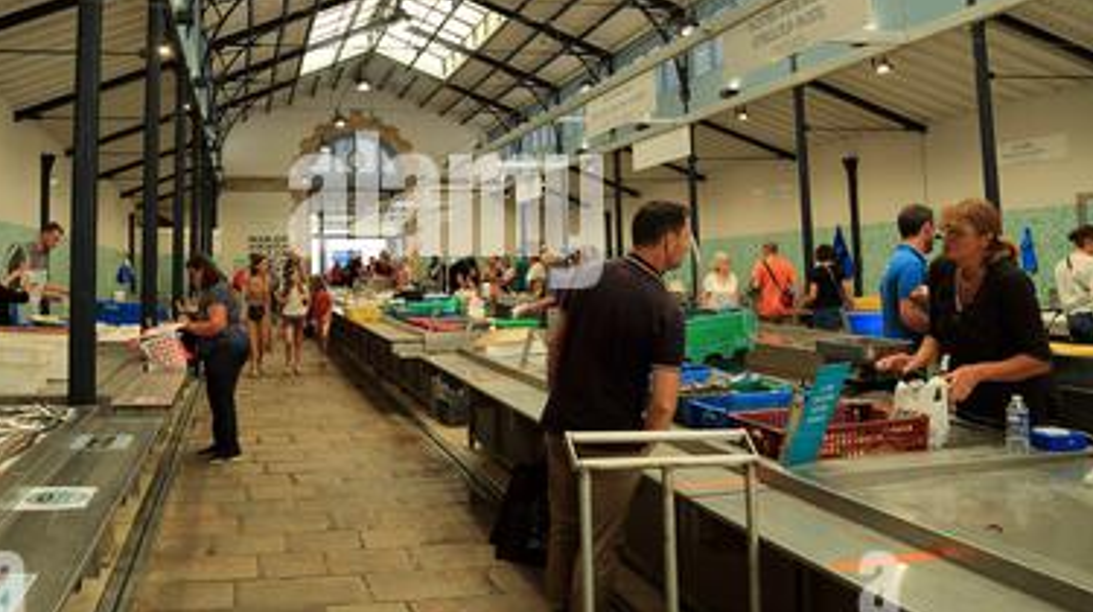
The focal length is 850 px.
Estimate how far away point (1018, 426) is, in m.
2.814
